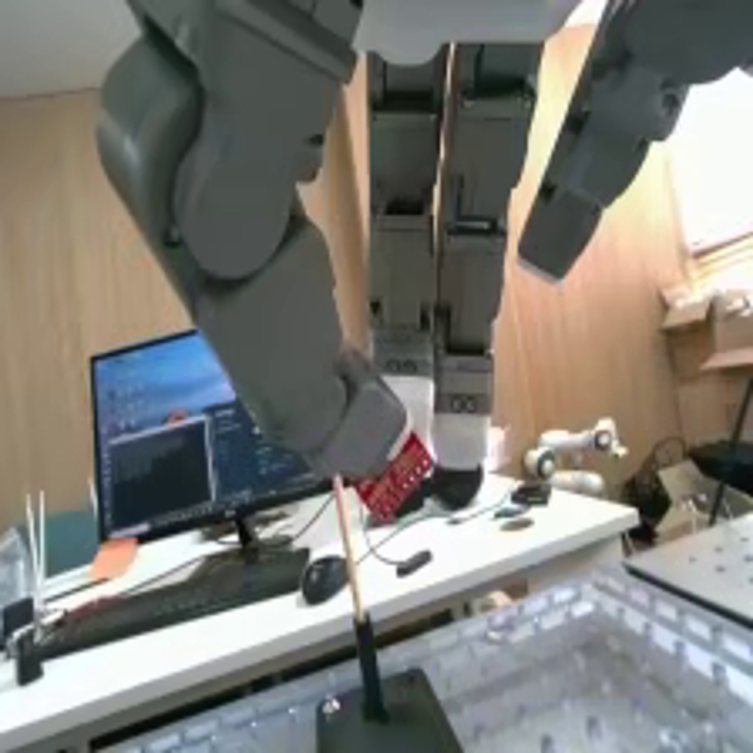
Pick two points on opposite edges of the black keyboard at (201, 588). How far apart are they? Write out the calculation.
True span ≈ 45.3 cm
Opposite edges: (53, 629), (306, 560)
Span in the image = √((306 − 53)² + (629 − 560)²) = 262 px
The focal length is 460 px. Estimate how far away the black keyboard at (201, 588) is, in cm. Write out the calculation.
Depth = focal length × true span / span in the image = 460 × 45.3 / 262 = 79.5 cm
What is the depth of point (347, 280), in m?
2.741
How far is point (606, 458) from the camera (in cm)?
275.5
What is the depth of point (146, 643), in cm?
68.5
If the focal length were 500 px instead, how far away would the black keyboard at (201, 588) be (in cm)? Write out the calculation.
Depth = focal length × true span / span in the image = 500 × 45.3 / 262 = 86.5 cm
